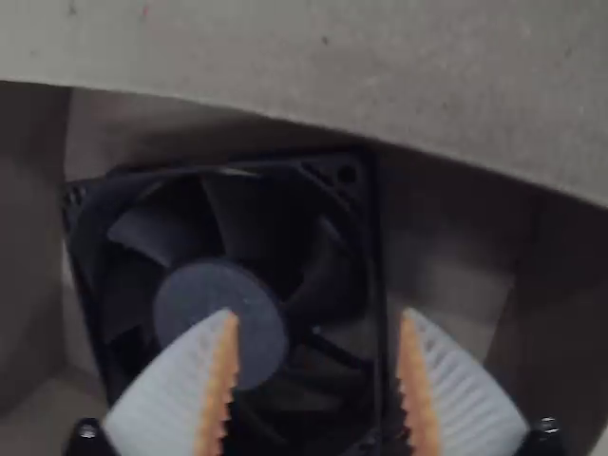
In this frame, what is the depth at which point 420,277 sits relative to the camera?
161 millimetres

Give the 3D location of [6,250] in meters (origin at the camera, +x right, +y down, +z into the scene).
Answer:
(-0.103, 0.004, 0.148)

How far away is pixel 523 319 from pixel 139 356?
4.69 inches

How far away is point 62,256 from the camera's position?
18.5 cm

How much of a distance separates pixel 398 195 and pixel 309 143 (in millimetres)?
31

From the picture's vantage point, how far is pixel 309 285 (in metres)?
0.141

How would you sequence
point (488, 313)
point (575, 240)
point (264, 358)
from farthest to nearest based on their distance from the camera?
point (488, 313)
point (264, 358)
point (575, 240)

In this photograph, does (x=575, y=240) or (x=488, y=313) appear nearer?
(x=575, y=240)

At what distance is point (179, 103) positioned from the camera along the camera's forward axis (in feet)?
0.530

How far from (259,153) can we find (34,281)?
9.8 cm

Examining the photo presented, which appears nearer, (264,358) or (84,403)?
(264,358)

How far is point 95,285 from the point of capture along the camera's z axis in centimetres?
15.6

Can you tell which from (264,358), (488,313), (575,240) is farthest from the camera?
(488,313)

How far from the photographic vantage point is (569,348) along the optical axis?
9.9 centimetres

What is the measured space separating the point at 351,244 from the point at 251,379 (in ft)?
0.152

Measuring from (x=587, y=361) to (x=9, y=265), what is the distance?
17.2 centimetres

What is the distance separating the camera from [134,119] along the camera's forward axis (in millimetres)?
166

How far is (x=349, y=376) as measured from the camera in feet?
0.506

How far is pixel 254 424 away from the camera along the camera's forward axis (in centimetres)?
16.7

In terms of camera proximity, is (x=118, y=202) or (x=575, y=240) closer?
(x=575, y=240)

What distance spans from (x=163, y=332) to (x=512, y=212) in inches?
4.32

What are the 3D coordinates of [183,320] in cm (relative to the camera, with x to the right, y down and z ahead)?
(-3.5, 2.3, 14.0)

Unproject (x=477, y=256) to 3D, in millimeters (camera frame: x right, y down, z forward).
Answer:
(51, 5, 155)
